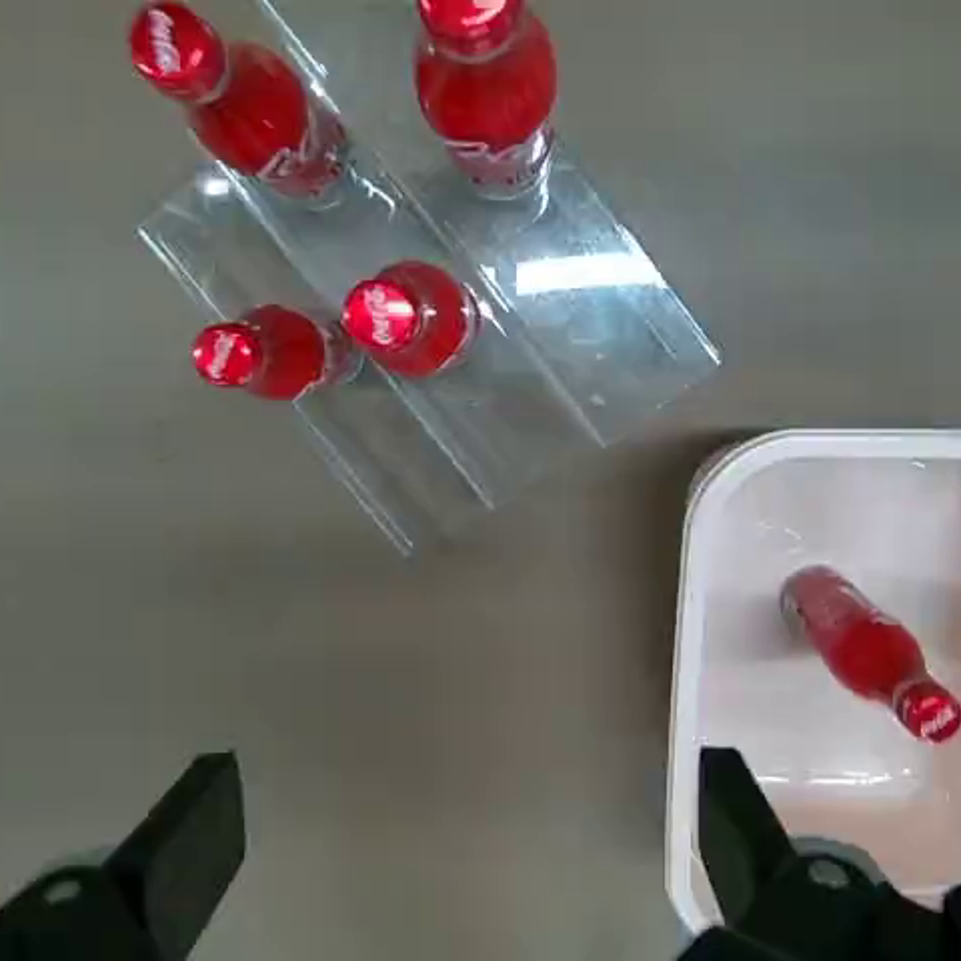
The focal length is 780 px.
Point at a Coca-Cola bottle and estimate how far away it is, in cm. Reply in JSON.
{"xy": [273, 355], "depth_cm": 35.9}
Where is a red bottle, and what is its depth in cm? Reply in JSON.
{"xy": [869, 651], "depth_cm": 45.0}
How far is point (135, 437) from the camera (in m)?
0.57
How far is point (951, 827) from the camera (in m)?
0.55
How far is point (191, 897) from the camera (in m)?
0.12
